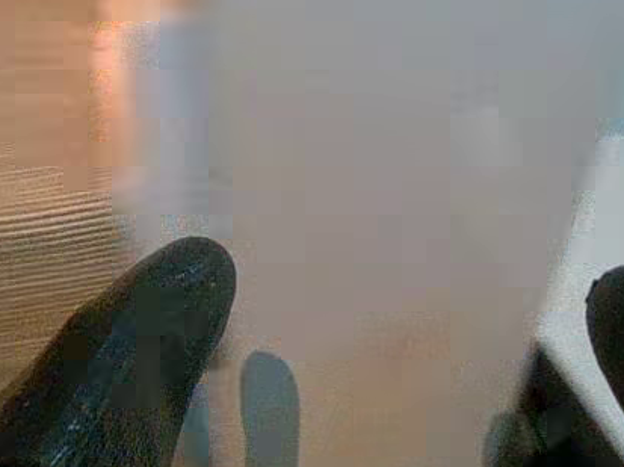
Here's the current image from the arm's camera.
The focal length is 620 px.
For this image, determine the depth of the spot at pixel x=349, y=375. Close to 18.6 cm.
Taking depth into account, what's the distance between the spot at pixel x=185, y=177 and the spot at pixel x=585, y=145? Just about 9.7 cm.
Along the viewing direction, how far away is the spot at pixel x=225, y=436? 19.1 cm, roughly.
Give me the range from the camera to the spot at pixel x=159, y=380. Around 7.8 cm.
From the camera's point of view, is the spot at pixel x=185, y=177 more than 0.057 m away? Yep.
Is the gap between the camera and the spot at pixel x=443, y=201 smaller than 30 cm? Yep.
